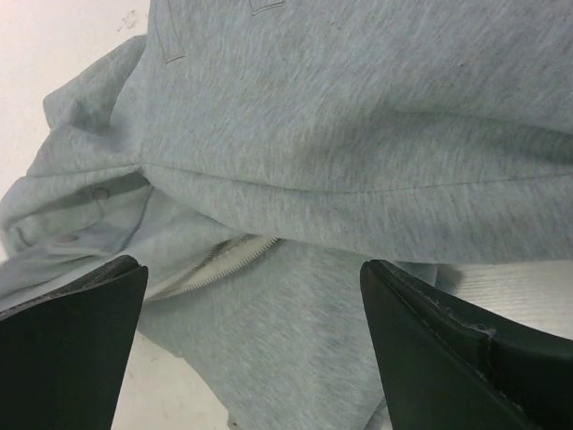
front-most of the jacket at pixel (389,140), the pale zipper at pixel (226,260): jacket
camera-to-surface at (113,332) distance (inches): 4.5
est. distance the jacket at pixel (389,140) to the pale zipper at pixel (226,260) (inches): 6.2
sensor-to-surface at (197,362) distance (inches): 13.7
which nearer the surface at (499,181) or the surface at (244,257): surface at (499,181)
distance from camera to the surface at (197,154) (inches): 10.8
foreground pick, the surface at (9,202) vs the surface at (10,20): surface at (9,202)
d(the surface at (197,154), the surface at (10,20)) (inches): 20.3
